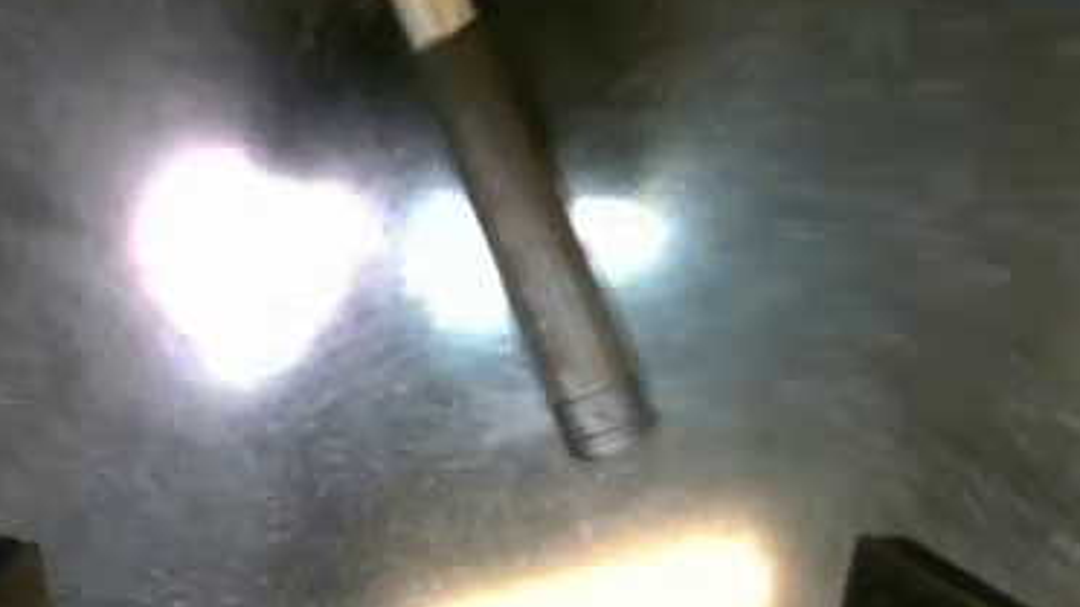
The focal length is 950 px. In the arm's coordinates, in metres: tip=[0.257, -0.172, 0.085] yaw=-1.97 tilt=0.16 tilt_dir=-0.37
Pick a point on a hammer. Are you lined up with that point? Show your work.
Hammer: pixel (506, 254)
Going straight down, the gripper lands at: (458, 290)
Gap right in the picture ≈ 0.009 m
Gap up in the picture ≈ 0.007 m
Picture right, in the arm's axes = (cos(yaw), sin(yaw)) = (cos(-1.97), sin(-1.97)) = (-0.389, -0.921)
Picture up, in the arm's axes = (-sin(yaw), cos(yaw)) = (0.921, -0.389)
Move = gap right × picture right + gap up × picture up = 0.009 × (-0.389, -0.921) + 0.007 × (0.921, -0.389) = (0.003, -0.011) m
Goal = tip + move = (0.257, -0.172) + (0.003, -0.011) = (0.260, -0.183) m
Distance to move = √(0.003² + (-0.011)²) = 0.011 m
Lined up (within 0.02 m)? 0.011 < 0.02, so yes
